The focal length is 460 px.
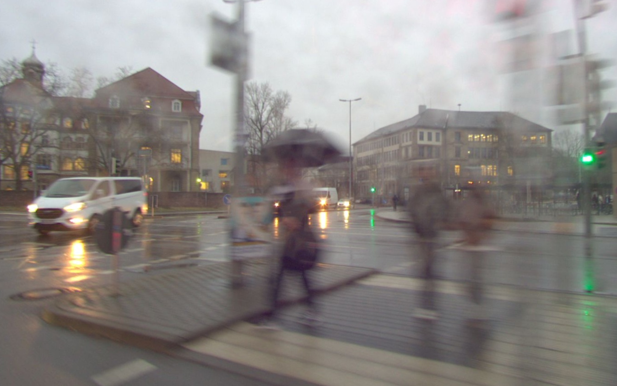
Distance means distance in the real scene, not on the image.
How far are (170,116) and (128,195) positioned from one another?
206ft

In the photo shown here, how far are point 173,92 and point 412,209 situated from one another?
81452mm

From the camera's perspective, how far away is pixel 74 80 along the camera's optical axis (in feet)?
209

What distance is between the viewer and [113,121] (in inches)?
2433

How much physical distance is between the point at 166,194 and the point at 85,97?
15.9 m

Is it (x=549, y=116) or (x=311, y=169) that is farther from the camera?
(x=549, y=116)

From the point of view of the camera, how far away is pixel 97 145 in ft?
239

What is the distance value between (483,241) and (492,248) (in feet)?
0.40

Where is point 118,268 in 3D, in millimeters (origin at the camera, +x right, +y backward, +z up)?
(-7084, -17773, -2739)

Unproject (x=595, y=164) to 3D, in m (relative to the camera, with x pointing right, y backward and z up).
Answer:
(10.59, -16.14, 1.01)

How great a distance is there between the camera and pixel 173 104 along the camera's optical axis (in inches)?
3109

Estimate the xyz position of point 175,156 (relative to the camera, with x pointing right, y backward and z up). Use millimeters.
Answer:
(-19259, -67841, 5168)

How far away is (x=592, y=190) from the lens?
1626 cm

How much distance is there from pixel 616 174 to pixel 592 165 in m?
15.8

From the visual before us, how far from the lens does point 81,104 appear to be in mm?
59892

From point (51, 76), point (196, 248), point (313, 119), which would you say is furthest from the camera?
point (51, 76)

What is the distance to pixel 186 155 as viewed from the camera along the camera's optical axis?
79515 millimetres

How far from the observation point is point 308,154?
5.15m

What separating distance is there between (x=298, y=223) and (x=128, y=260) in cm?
1504

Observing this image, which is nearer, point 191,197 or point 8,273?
point 8,273

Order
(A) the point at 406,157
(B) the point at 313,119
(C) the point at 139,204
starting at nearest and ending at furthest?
(B) the point at 313,119
(A) the point at 406,157
(C) the point at 139,204

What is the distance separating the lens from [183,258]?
1099cm

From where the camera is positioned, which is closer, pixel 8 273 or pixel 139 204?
pixel 8 273
